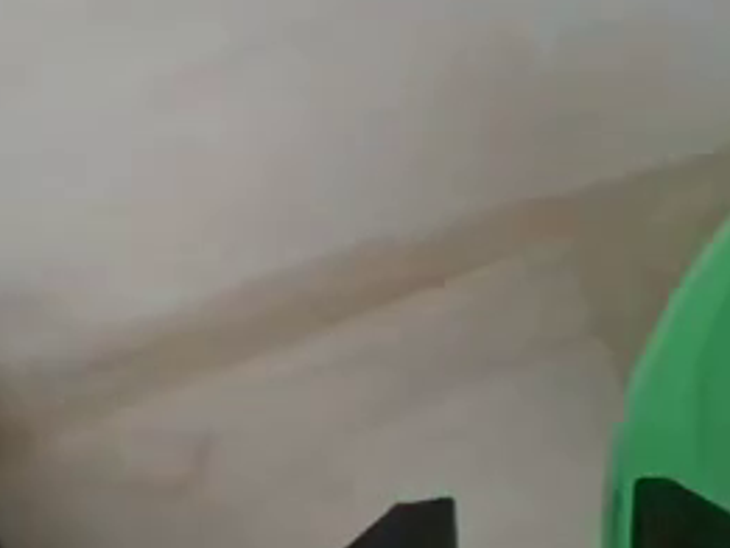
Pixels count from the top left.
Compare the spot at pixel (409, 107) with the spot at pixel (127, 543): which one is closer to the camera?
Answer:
spot at pixel (409, 107)
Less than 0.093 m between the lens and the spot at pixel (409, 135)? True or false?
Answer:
False.
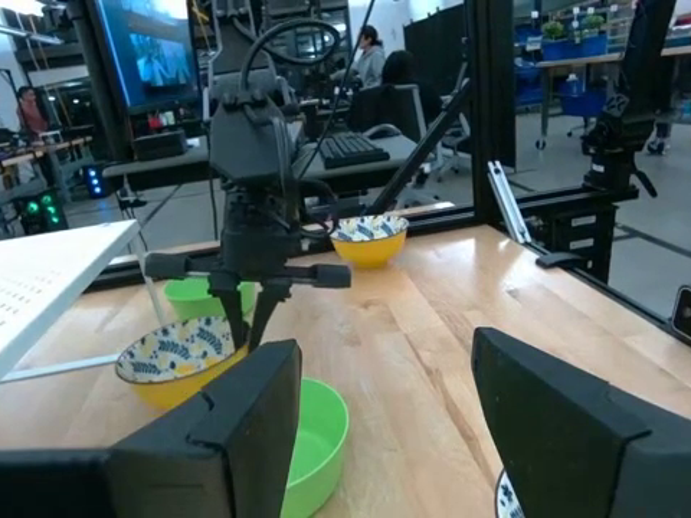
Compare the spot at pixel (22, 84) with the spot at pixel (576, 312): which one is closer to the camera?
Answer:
spot at pixel (576, 312)
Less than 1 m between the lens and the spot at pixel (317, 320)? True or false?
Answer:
True.
